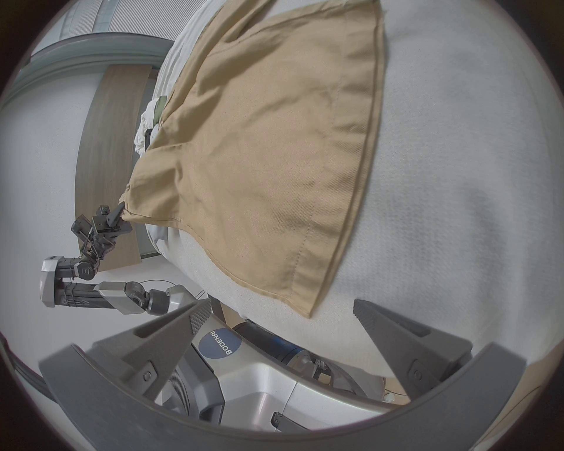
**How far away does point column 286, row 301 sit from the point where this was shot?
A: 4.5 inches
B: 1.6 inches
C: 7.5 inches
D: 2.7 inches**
A

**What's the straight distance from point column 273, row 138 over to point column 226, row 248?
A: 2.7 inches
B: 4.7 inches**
B

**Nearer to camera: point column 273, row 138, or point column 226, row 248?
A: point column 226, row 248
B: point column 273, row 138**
B

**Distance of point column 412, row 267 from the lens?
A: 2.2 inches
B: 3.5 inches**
A

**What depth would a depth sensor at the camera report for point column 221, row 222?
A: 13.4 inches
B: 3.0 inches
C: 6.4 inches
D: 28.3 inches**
C

